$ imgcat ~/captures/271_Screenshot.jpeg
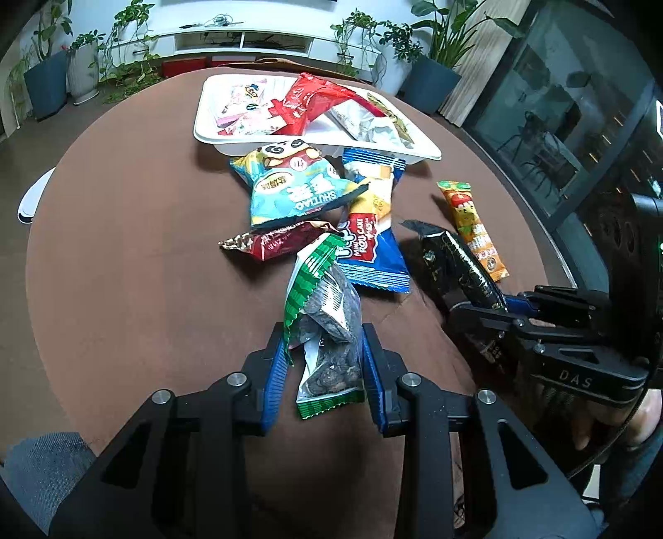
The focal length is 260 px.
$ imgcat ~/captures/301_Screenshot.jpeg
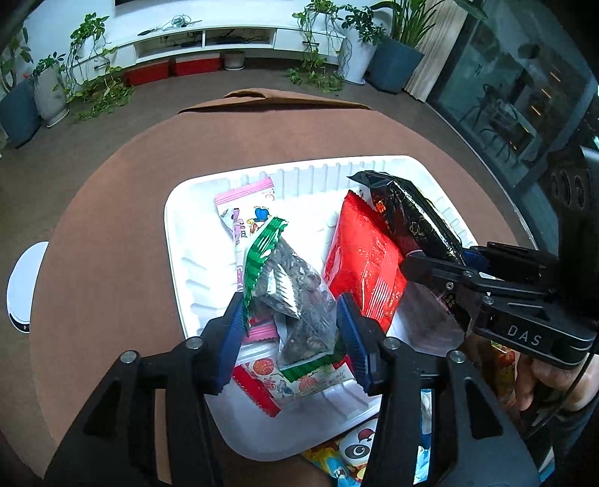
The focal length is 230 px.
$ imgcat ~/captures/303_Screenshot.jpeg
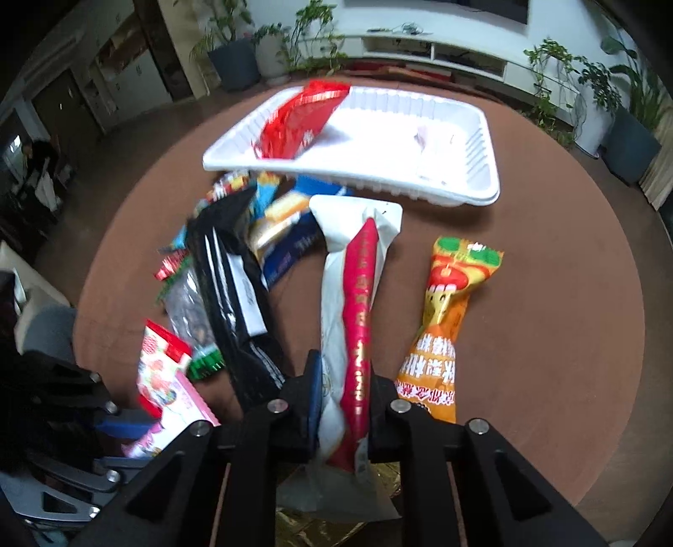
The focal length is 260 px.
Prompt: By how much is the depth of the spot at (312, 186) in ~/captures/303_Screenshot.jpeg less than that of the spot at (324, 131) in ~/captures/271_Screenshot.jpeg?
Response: 12.1 centimeters

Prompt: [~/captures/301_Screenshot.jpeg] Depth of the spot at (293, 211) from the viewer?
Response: 21.4 centimeters

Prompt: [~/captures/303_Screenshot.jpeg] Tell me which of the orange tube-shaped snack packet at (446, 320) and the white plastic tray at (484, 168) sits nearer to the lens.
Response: The orange tube-shaped snack packet

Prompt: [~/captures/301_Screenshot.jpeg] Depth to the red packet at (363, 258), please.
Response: 15.3 centimeters

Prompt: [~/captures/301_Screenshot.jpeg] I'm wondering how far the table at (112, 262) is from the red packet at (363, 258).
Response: 21.3 centimeters

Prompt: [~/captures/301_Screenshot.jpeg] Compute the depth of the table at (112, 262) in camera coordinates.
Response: 16.5 centimeters

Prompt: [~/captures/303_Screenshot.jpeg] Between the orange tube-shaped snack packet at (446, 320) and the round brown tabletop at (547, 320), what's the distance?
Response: 8.7 centimeters

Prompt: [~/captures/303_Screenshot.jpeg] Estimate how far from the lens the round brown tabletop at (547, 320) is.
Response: 12.9 centimeters

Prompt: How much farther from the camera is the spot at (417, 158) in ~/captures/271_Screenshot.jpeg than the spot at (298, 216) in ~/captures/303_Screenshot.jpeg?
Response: 11.7 centimeters

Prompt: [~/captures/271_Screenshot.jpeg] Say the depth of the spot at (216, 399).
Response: 6.7 centimeters

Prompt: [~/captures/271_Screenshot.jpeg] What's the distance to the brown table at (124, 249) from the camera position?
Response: 13.8 centimeters

